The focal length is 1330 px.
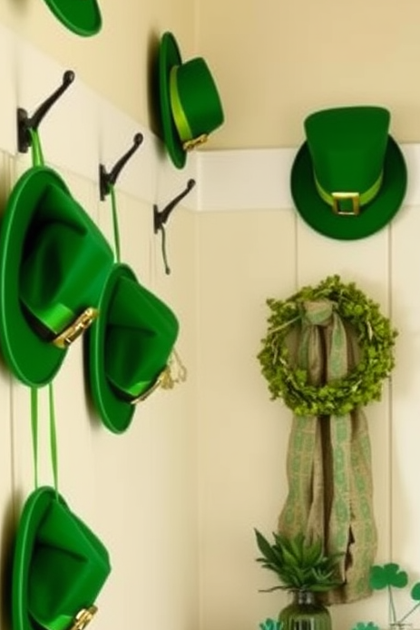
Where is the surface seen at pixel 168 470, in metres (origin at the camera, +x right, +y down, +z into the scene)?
(-0.09, 0.34, 2.91)

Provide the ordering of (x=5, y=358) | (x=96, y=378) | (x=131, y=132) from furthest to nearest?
(x=131, y=132) > (x=96, y=378) > (x=5, y=358)

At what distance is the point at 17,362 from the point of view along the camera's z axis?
182 centimetres

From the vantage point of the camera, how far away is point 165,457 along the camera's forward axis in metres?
2.88

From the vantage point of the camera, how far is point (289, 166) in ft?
10.7

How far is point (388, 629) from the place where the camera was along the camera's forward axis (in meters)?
3.14

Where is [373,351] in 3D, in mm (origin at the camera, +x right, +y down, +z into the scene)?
(383, 85, 3101)

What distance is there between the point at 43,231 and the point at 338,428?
1387 mm

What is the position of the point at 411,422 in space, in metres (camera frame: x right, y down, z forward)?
(0.49, 0.26, 3.19)

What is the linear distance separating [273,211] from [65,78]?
52.9 inches

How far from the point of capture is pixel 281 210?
3268 millimetres

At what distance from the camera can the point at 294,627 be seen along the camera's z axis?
304 cm

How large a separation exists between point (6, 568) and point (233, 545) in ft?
4.78

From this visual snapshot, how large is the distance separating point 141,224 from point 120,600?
765 millimetres

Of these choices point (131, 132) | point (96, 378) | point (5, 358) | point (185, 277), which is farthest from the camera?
point (185, 277)

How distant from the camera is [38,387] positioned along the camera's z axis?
191cm

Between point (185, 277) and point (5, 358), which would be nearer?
point (5, 358)

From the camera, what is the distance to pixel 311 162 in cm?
321

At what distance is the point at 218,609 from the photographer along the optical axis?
3245 mm

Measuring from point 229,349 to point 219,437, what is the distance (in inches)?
8.6

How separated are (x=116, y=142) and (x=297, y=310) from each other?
32.1 inches

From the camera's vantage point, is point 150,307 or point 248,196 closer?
point 150,307

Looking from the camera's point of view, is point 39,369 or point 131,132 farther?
point 131,132
